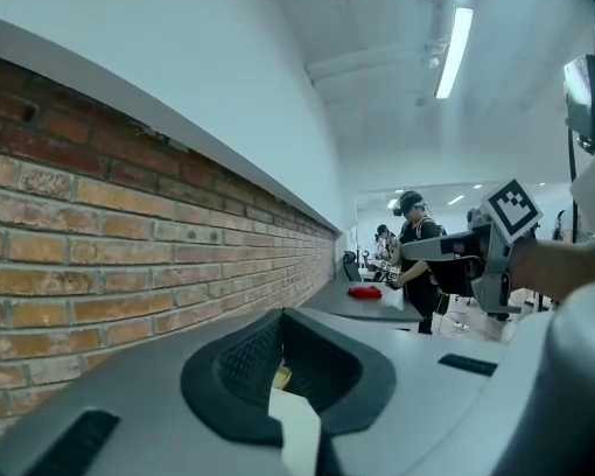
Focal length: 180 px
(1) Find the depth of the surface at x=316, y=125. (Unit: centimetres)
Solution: ~141 cm
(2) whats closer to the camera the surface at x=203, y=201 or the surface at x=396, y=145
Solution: the surface at x=203, y=201
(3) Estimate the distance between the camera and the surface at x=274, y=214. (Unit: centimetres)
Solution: ~93 cm
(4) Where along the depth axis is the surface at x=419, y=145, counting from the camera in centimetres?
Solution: ~244 cm
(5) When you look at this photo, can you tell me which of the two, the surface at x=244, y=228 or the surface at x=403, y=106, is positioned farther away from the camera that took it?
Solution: the surface at x=403, y=106
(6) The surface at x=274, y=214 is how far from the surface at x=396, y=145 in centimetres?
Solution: ~281 cm
